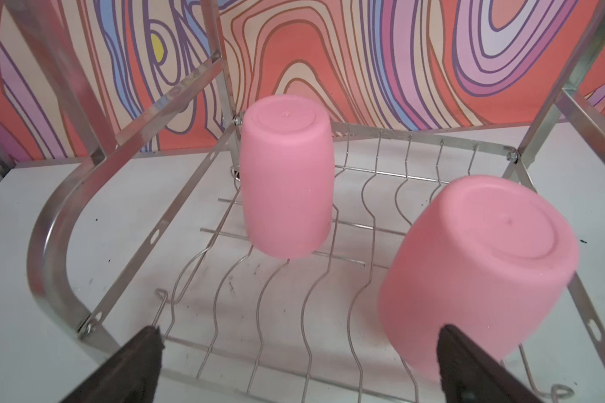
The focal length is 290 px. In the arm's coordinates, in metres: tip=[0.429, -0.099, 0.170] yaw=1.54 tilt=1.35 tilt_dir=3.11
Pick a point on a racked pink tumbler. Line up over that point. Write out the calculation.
Racked pink tumbler: pixel (286, 162)
Where the gripper would land: below the image
Gap right in the image ≈ -0.006 m
Gap up in the image ≈ 0.110 m
Image right, in the arm's axes = (cos(yaw), sin(yaw)) = (cos(1.54), sin(1.54)) = (0.031, 1.000)
Image up, in the arm's axes = (-sin(yaw), cos(yaw)) = (-1.000, 0.031)
Move = gap right * image right + gap up * image up = -0.006 * (0.031, 1.000) + 0.110 * (-1.000, 0.031) = (-0.110, -0.003) m
Goal = tip + move = (0.429, -0.099) + (-0.110, -0.003) = (0.319, -0.102) m
Length of the move = sqrt((-0.110)^2 + (-0.003)^2) = 0.110 m
Lined up before moving (within 0.02 m)? 0.110 >= 0.02, so no
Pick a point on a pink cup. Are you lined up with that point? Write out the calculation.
Pink cup: pixel (482, 270)
Where the gripper would land: below the image
Gap right in the image ≈ 0.077 m
Gap up in the image ≈ 0.029 m
Image right, in the arm's axes = (cos(yaw), sin(yaw)) = (cos(1.54), sin(1.54)) = (0.031, 1.000)
Image up, in the arm's axes = (-sin(yaw), cos(yaw)) = (-1.000, 0.031)
Move = gap right * image right + gap up * image up = 0.077 * (0.031, 1.000) + 0.029 * (-1.000, 0.031) = (-0.027, 0.078) m
Goal = tip + move = (0.429, -0.099) + (-0.027, 0.078) = (0.402, -0.021) m
Length of the move = sqrt((-0.027)^2 + 0.078^2) = 0.083 m
Lined up (within 0.02 m)? 0.083 >= 0.02, so no
